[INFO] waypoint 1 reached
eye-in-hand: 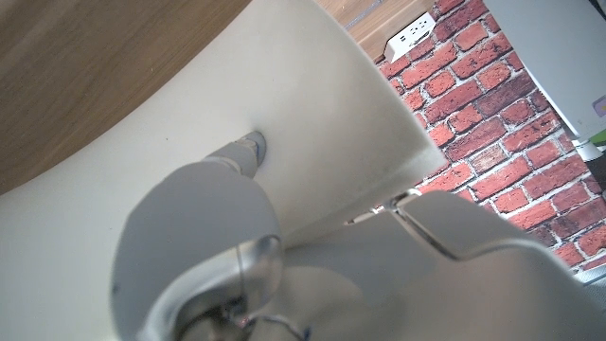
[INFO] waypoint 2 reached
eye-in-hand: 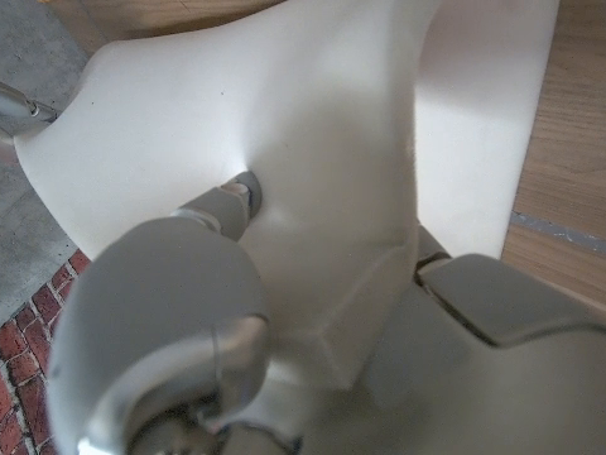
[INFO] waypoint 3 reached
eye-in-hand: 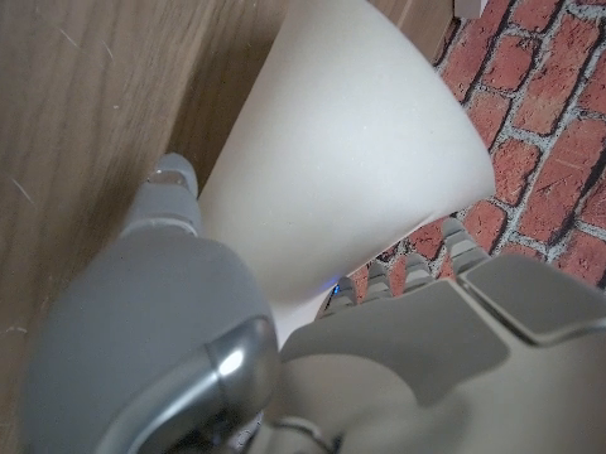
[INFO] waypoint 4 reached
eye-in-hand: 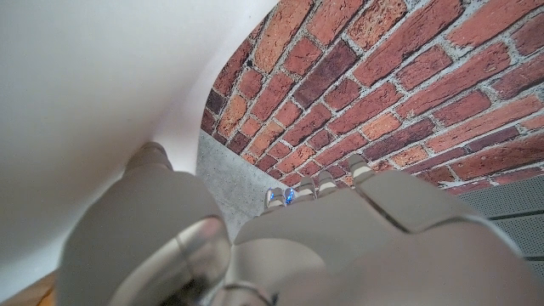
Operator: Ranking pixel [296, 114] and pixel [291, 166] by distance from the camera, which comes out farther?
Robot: pixel [291, 166]
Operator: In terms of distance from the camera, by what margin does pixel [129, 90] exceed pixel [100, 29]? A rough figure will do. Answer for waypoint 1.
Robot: about 80 millimetres
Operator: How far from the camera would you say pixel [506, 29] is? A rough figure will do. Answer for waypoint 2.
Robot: about 217 millimetres
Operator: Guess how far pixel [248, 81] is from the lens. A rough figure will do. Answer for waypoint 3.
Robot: about 215 millimetres
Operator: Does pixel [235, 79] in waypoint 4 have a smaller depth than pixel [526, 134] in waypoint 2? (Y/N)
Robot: N
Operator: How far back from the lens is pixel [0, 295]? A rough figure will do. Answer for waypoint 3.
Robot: about 153 millimetres
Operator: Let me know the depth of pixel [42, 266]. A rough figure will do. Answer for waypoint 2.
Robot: about 874 millimetres
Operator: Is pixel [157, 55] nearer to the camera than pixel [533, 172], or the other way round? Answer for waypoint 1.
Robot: pixel [157, 55]
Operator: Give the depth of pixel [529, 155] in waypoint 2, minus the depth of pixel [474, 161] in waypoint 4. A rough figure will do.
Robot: -225 millimetres
